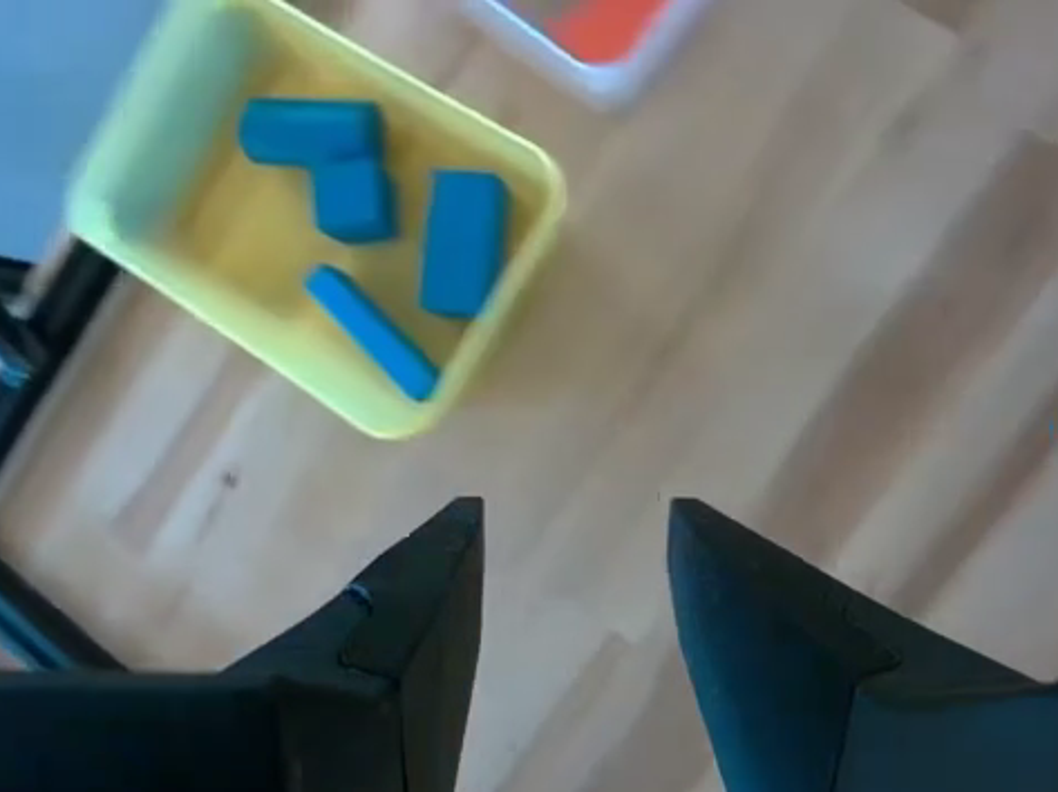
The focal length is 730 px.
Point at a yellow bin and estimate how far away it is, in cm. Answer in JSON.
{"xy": [195, 215], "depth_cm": 35.7}
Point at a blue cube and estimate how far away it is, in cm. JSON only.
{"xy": [464, 249], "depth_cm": 30.4}
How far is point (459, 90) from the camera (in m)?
0.34
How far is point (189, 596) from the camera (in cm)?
35.6
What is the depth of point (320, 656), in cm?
6.1
